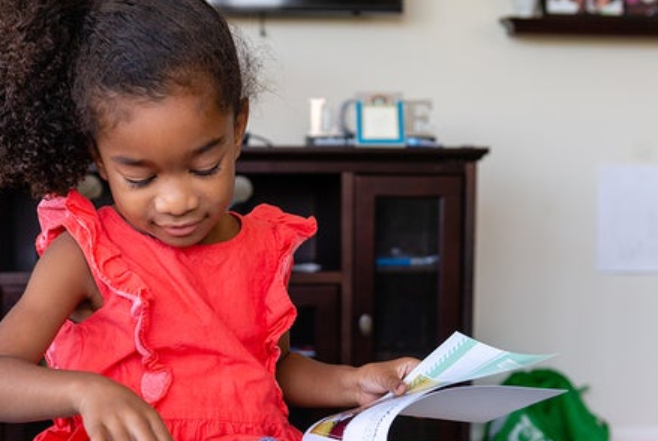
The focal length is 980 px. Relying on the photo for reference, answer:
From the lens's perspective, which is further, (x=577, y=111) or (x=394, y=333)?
(x=577, y=111)

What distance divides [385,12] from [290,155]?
57 cm

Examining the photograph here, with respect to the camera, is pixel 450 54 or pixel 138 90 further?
pixel 450 54

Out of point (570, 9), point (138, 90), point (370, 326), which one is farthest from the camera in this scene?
point (570, 9)

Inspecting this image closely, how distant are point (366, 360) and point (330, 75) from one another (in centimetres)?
80

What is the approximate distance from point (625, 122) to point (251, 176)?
1.09 metres

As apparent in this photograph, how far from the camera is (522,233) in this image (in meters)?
2.71

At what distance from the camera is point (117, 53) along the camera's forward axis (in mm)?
1022

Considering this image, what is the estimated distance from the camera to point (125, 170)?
1015 mm

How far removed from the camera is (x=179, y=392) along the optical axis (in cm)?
106

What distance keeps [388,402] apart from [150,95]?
39cm

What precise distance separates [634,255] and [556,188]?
0.96 ft

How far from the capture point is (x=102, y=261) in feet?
3.48

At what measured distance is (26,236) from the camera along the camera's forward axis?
2.40m

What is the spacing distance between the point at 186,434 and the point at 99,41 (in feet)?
1.42

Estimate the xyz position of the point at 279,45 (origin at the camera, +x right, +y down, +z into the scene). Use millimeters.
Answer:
(-129, -453, 2570)

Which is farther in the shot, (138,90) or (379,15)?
(379,15)

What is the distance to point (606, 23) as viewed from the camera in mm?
2608

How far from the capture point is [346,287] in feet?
7.29

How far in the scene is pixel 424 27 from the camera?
2.64m

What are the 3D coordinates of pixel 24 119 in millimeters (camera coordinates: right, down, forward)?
(-343, -114, 1097)

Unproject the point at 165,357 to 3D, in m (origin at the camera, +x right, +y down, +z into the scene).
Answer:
(-0.18, 0.15, 1.08)

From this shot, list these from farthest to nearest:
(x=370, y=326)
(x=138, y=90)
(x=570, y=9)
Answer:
(x=570, y=9) > (x=370, y=326) > (x=138, y=90)
